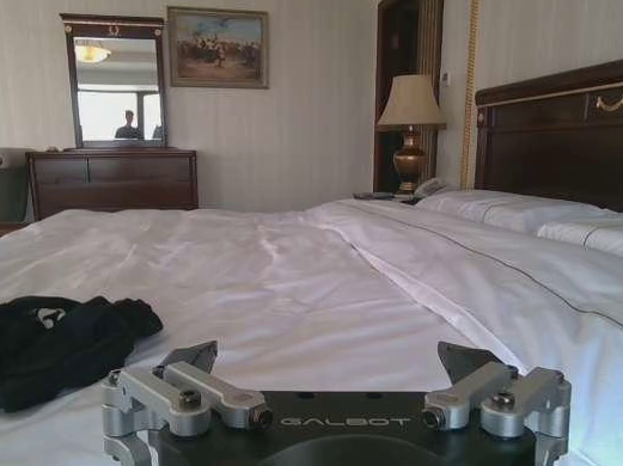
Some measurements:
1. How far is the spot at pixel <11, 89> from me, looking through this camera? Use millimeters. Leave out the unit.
3392
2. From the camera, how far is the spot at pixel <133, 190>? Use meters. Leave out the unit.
3.279
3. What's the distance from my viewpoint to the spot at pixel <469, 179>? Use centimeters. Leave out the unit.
260.1
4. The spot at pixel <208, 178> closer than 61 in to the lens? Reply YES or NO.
NO
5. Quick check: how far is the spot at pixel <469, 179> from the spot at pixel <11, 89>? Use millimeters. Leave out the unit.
3267
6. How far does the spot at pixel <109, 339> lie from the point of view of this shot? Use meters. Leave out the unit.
0.588
